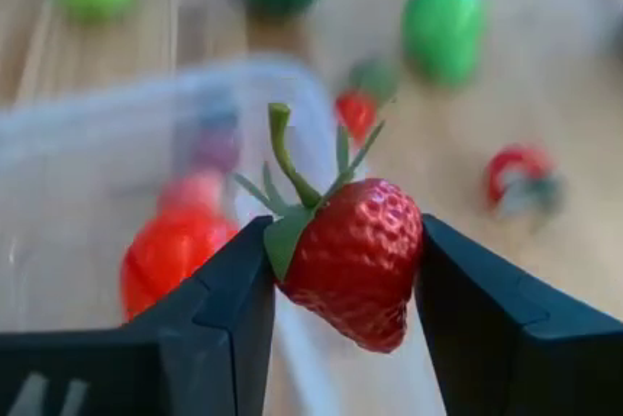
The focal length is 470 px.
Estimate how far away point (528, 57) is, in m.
0.321
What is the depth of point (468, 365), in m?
0.075
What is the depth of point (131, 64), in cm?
29.0
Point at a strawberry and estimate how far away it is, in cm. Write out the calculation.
Location: (342, 242)
Endpoints: (267, 253), (410, 197)
Span in the image = sqrt((410 - 267)**2 + (253 - 197)**2) = 154 px
True span ~ 3.1 cm
Depth = focal length * true span / span in the image = 470 * 3.1 / 154 = 9.5 cm
